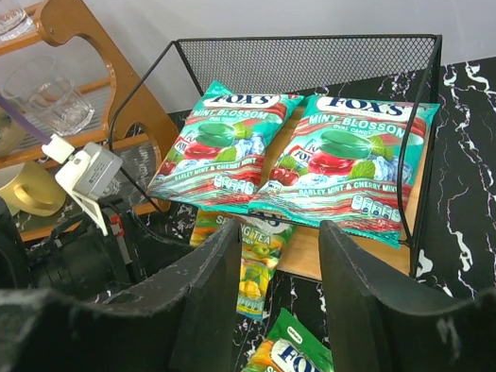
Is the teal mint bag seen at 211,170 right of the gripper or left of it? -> Left
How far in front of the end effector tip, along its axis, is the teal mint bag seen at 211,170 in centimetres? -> Around 15.8 cm
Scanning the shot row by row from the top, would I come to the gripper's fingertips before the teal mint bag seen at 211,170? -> No
